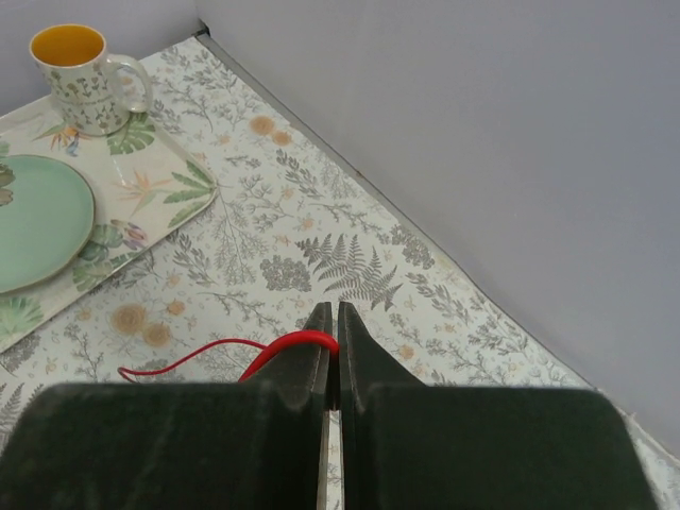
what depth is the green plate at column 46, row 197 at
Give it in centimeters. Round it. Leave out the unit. 54
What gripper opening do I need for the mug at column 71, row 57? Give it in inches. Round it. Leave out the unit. 4
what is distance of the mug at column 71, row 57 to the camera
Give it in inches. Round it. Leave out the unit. 22
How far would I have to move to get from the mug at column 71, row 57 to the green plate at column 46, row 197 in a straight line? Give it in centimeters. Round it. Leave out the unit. 19
